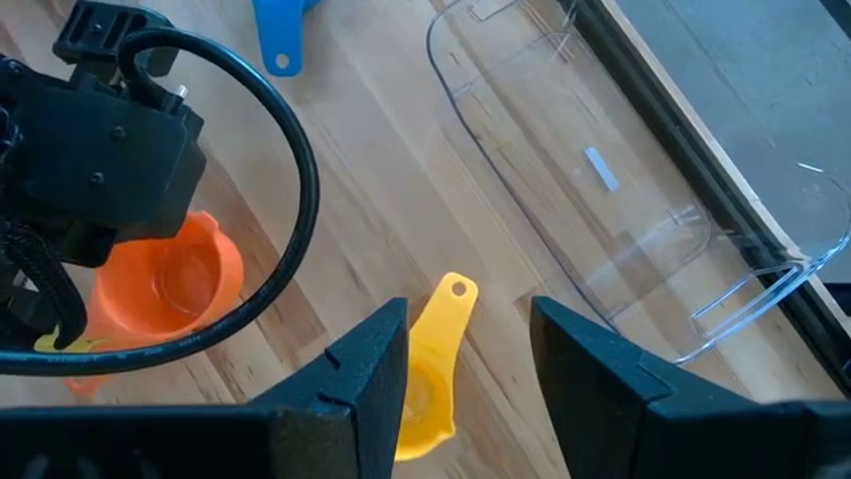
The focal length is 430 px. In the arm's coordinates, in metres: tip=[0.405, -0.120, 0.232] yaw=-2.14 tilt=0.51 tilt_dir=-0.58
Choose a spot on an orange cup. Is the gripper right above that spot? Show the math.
Orange cup: pixel (166, 280)
Spot straight below the gripper: (446, 307)
Gap right in the image ≈ -0.219 m
Gap up in the image ≈ 0.020 m
Image right, in the arm's axes = (cos(yaw), sin(yaw)) = (cos(-2.14), sin(-2.14)) = (-0.539, -0.842)
Image up, in the arm's axes = (-sin(yaw), cos(yaw)) = (0.842, -0.539)
Move = gap right × image right + gap up × image up = -0.219 × (-0.539, -0.842) + 0.020 × (0.842, -0.539) = (0.135, 0.174) m
New position = tip + move = (0.405, -0.120) + (0.135, 0.174) = (0.540, 0.054) m
Distance to move = √(0.135² + 0.174²) = 0.220 m
Lined up (within 0.02 m)? 0.220 ≥ 0.02, so no
